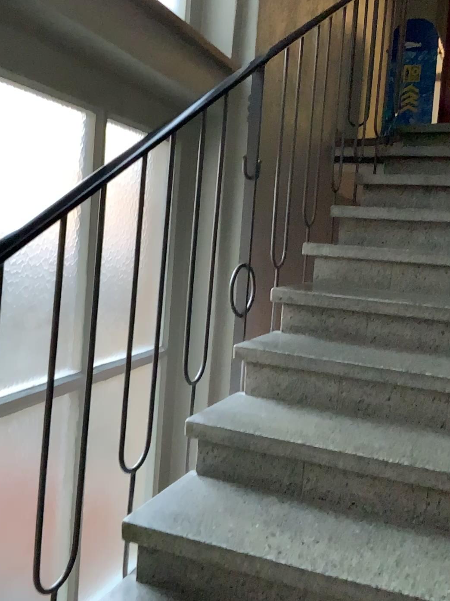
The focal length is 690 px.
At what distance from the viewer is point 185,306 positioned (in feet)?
6.48

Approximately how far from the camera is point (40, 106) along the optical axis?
188 cm

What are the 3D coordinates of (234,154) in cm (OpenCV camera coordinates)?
(4, -59, 275)

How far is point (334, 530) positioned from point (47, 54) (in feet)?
4.71

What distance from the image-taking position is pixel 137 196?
169 centimetres

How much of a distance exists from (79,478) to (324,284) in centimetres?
132

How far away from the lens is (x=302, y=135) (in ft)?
9.08

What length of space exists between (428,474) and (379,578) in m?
0.33

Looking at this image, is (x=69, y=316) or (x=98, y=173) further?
(x=69, y=316)

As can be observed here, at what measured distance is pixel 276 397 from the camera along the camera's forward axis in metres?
2.13

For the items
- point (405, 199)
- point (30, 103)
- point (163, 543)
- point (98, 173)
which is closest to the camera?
point (98, 173)

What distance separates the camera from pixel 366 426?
195cm

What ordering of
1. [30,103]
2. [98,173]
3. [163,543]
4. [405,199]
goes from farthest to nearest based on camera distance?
[405,199] > [30,103] > [163,543] > [98,173]

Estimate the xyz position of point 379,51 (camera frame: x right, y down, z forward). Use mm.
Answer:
(816, -1312, 3561)

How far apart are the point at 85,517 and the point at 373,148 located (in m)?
2.15

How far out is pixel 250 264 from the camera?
7.90 ft

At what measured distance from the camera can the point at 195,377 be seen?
203 cm

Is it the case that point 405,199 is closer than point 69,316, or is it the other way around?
point 69,316

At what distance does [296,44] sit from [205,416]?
4.66ft

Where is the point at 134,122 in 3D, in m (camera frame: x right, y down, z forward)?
(-0.31, -0.61, 2.33)

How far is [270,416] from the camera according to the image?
1985 mm

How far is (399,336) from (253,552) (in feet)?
3.26
